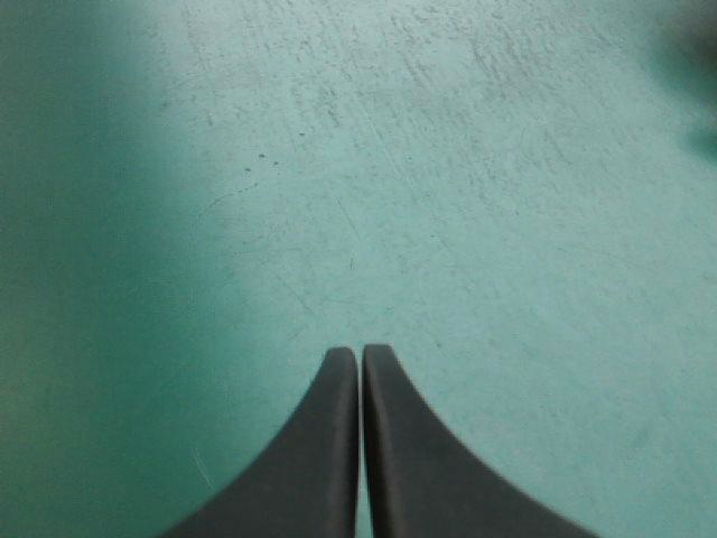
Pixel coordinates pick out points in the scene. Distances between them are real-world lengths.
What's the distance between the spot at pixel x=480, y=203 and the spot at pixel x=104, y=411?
8.5 inches

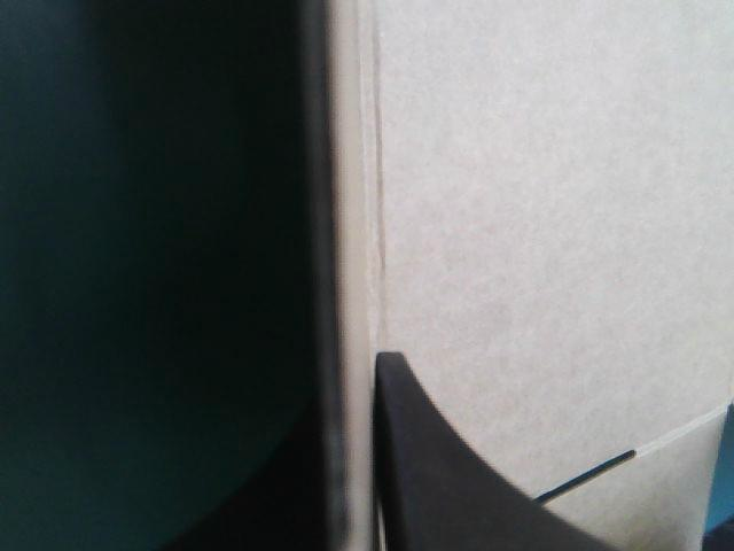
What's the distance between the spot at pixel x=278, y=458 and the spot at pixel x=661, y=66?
6.5 inches

